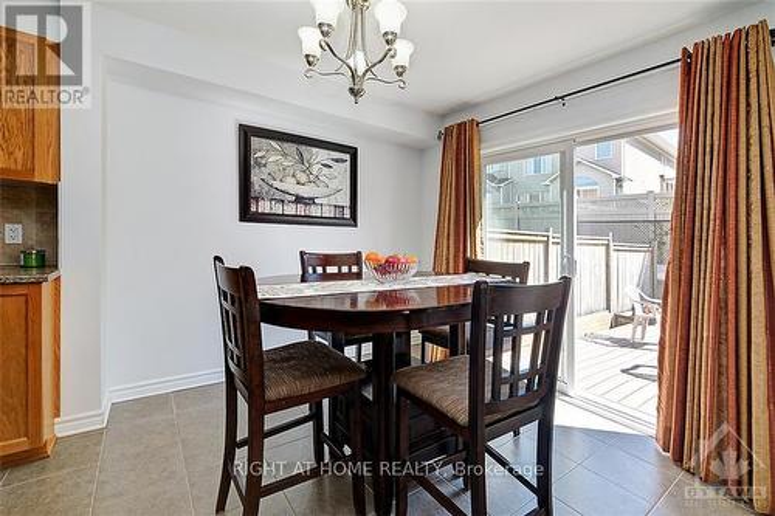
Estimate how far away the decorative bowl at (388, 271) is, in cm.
197.1
